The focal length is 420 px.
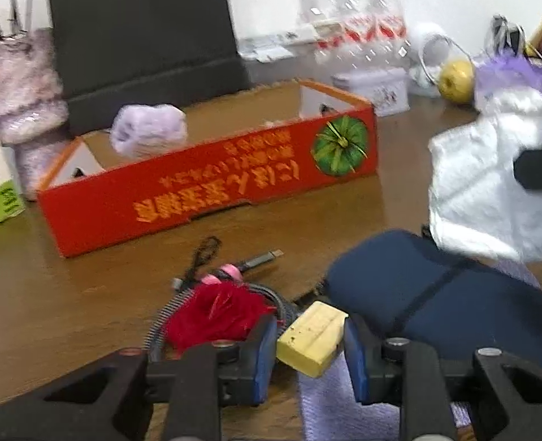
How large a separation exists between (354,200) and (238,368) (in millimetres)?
285

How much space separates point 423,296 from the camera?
7.45 inches

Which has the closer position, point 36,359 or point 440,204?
point 440,204

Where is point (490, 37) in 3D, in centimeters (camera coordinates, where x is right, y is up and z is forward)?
(44.8, 38.4, 72.9)

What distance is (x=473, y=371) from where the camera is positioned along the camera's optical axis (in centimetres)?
8.7

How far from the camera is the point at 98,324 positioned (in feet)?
0.89

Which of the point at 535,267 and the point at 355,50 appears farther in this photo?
the point at 355,50

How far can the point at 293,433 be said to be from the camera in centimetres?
17.1

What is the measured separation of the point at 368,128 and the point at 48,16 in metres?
0.55

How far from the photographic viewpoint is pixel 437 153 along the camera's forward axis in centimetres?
19.9

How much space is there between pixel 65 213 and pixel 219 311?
218 millimetres

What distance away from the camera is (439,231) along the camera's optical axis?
0.668 ft

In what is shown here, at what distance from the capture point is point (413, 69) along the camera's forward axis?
690 millimetres

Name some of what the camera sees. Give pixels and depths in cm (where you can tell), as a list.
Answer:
- apple (455, 78): 56.9 cm
- tissue (528, 195): 16.1 cm
- small yellow block (312, 337): 13.7 cm
- purple cloth (342, 401): 17.6 cm
- small tin (373, 93)
- black paper bag (144, 19): 50.4 cm

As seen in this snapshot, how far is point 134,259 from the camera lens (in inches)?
13.52

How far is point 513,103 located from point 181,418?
7.00 inches

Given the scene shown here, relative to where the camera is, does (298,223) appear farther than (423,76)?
No

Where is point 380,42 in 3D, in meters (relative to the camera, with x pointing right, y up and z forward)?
(0.178, 0.298, 0.644)
